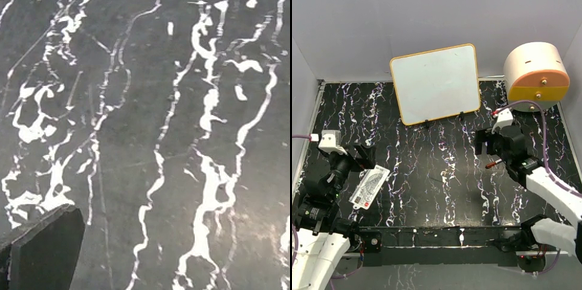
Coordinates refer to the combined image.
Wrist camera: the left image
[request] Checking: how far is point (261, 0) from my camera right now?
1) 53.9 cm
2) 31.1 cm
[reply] 2
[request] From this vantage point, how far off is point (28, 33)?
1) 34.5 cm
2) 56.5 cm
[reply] 1
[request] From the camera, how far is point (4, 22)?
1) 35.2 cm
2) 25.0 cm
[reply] 1
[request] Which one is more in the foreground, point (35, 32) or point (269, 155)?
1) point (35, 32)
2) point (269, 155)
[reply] 2
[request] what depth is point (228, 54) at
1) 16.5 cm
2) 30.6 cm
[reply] 2
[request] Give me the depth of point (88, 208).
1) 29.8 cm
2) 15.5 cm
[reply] 1
